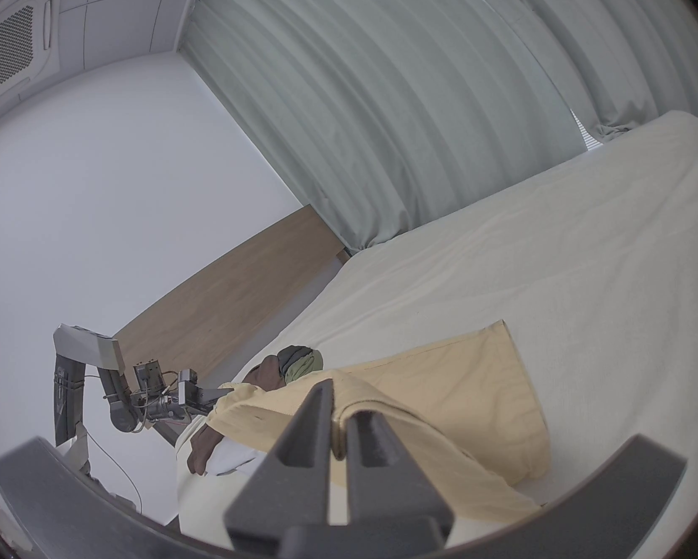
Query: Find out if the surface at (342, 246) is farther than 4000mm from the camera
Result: Nope
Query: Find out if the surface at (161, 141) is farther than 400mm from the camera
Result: Yep
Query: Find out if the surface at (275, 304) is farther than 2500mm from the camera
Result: Nope
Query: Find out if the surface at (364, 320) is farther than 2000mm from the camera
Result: Nope
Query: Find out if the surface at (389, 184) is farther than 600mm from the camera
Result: Yep
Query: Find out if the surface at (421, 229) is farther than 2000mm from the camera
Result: Nope
